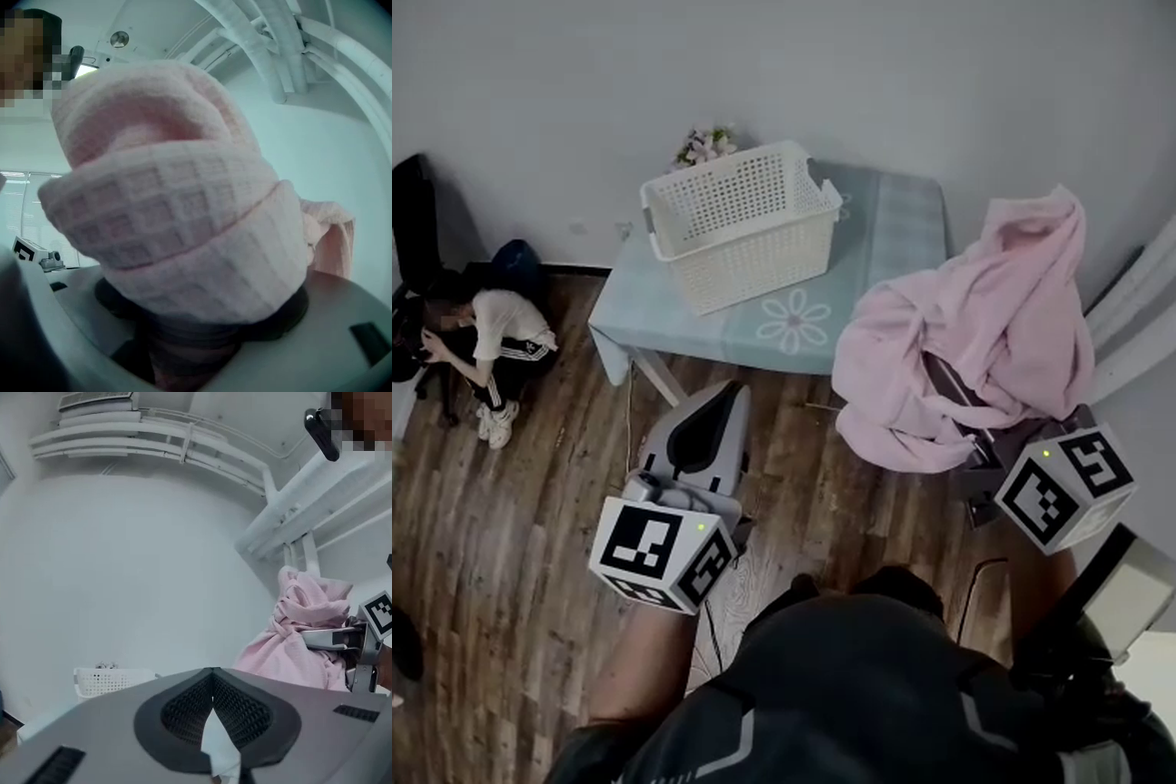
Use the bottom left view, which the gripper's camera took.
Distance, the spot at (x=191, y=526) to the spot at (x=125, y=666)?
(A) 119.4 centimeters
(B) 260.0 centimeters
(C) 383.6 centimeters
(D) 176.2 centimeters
(A) 119.4 centimeters
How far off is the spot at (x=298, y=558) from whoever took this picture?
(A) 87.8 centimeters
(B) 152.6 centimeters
(A) 87.8 centimeters
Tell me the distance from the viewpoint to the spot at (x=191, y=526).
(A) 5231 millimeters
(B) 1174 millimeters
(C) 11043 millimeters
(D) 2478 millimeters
(B) 1174 millimeters
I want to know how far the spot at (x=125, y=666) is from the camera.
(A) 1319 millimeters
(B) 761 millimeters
(B) 761 millimeters
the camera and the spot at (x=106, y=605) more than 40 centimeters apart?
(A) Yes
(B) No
(A) Yes
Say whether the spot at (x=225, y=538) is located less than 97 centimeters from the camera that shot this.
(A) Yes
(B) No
(B) No
